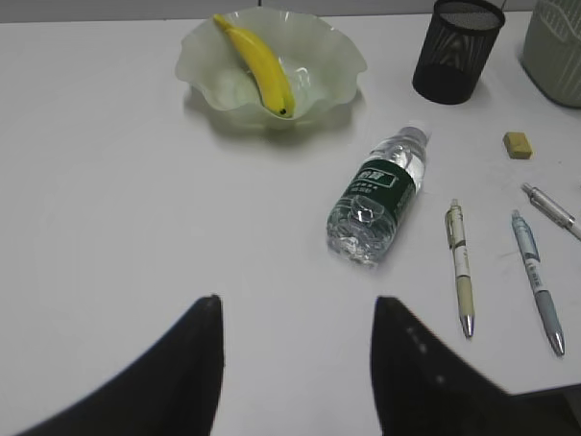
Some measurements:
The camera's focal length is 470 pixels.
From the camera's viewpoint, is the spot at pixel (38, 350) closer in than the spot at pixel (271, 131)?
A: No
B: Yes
B

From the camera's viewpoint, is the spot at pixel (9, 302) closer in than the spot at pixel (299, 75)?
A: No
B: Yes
B

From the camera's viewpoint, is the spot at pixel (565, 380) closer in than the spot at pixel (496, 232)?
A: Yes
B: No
A

